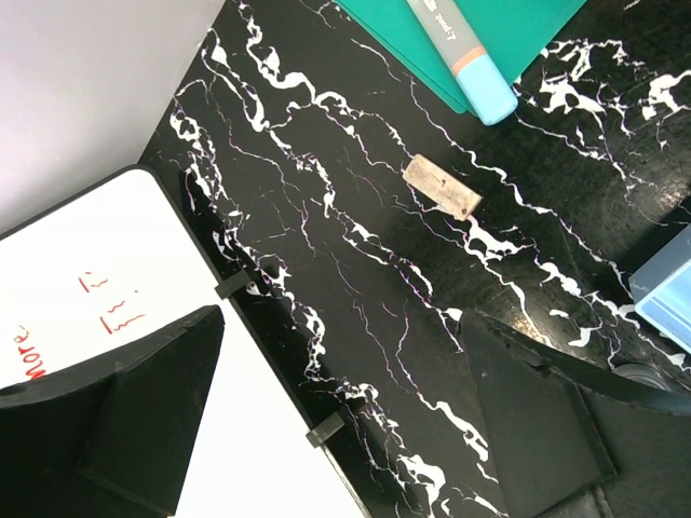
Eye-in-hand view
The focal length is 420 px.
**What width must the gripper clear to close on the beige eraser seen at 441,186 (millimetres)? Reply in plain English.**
The true width of the beige eraser seen at 441,186 is 21 mm.

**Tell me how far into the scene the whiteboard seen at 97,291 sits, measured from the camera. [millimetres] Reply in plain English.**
The whiteboard seen at 97,291 lies at roughly 369 mm from the camera.

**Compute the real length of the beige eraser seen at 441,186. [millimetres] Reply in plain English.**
In the real world, the longest dimension of the beige eraser seen at 441,186 is about 55 mm.

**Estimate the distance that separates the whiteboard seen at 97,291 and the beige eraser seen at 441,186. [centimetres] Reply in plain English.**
Between the whiteboard seen at 97,291 and the beige eraser seen at 441,186, the distance is 30.6 cm.

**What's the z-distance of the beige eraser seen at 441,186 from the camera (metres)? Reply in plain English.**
Along the camera's viewing axis, the beige eraser seen at 441,186 is 0.289 m out.

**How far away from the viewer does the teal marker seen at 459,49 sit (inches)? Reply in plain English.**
The teal marker seen at 459,49 is at a depth of 10.5 in.

